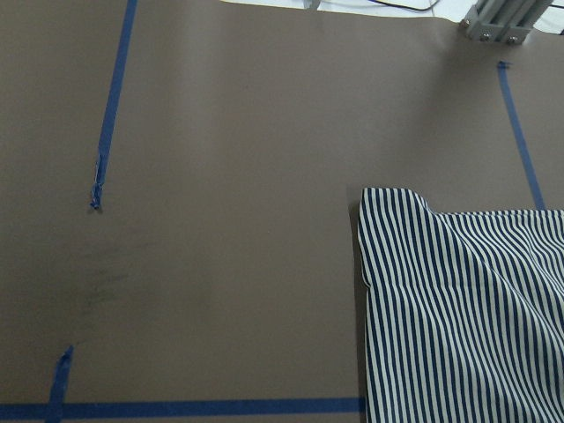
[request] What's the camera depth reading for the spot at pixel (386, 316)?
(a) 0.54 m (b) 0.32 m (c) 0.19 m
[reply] b
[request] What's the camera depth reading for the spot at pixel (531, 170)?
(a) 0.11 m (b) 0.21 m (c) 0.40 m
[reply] c
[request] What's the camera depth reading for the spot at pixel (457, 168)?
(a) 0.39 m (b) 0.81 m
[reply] a
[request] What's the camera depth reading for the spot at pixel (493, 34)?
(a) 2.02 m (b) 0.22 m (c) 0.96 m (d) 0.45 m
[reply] d
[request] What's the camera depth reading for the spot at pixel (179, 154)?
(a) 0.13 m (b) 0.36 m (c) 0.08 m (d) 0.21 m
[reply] b
